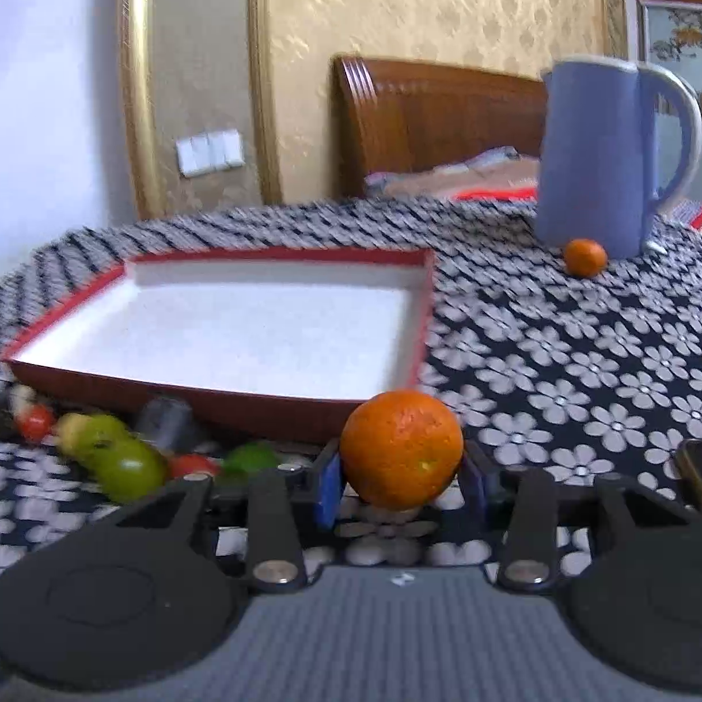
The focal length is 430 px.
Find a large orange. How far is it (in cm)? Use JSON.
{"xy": [401, 448], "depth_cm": 12.1}
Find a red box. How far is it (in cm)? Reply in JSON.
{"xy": [241, 397], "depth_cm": 19.6}
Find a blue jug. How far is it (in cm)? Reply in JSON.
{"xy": [598, 158], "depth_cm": 40.7}
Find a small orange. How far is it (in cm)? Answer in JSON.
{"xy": [585, 257], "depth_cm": 38.5}
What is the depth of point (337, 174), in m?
1.301
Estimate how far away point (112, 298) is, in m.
0.361
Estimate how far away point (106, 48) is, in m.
0.718
